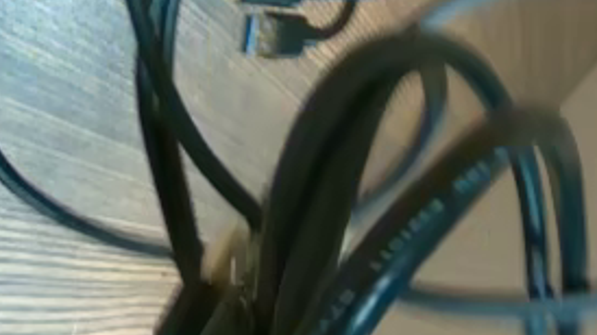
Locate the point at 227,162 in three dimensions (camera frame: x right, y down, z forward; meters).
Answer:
(-0.038, -0.004, 0.375)

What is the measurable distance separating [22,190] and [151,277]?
14.3 centimetres

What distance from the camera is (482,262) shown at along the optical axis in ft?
2.94

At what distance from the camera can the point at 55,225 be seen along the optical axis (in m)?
0.30

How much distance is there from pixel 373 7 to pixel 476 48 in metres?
0.18

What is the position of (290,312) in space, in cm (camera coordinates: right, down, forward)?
(-0.1, 1.6, 8.2)

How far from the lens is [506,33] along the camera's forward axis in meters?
0.56

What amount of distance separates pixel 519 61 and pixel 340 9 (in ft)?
1.10

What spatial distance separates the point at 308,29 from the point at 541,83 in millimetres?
482

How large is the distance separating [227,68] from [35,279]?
12.7cm

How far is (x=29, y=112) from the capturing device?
9.68 inches

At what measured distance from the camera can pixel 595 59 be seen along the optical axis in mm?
878

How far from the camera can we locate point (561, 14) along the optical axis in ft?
2.08

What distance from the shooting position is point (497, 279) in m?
0.88

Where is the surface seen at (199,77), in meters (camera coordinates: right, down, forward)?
(-0.044, -0.040, 0.306)

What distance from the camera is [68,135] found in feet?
0.89

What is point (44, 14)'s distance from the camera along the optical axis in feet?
0.72

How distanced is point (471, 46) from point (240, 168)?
222 mm
